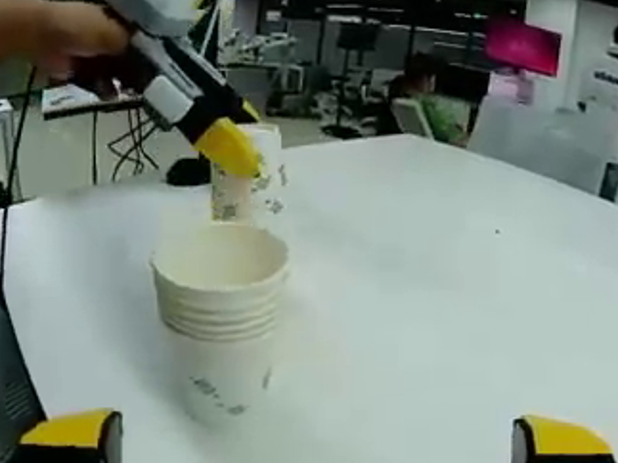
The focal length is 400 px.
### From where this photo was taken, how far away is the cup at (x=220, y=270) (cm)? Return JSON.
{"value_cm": 24.6}

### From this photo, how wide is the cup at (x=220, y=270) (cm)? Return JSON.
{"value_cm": 6.1}

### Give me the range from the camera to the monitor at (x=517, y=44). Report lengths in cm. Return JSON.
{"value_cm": 250.4}

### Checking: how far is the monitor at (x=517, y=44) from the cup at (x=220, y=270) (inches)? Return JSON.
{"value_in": 121.3}

